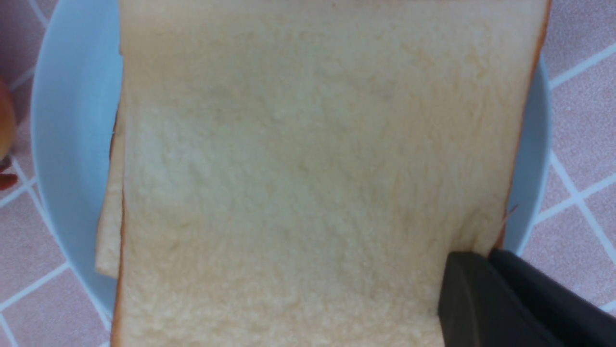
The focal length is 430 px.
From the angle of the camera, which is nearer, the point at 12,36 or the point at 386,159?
the point at 386,159

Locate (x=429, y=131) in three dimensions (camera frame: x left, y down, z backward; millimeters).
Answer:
(-30, -12, -112)

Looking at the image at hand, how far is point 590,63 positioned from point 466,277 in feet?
0.39

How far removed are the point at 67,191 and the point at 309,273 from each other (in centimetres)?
11.4

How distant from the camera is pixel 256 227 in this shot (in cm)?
11.9

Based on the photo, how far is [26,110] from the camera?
0.658ft

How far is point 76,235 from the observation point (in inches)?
6.84

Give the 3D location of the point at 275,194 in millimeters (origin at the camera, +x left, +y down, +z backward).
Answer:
(10, 4, -117)

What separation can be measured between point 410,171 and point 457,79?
26mm

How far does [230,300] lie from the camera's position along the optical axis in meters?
0.12

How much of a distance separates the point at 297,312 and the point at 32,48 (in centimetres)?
17.7

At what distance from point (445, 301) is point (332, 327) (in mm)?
31

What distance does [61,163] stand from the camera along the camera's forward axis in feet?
0.57

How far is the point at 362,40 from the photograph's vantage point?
0.11 meters

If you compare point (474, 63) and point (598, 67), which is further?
point (598, 67)

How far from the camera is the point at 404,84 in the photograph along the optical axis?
0.11 m

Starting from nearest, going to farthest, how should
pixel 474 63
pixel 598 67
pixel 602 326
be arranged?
pixel 602 326
pixel 474 63
pixel 598 67

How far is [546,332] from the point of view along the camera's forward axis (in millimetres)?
83

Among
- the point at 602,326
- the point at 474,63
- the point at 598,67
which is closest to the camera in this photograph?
the point at 602,326

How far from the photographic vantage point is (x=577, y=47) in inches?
6.65

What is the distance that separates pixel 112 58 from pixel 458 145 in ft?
0.48

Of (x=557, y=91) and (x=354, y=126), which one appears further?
(x=557, y=91)

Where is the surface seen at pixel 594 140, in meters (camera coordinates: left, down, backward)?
(-0.109, -0.015, -0.168)
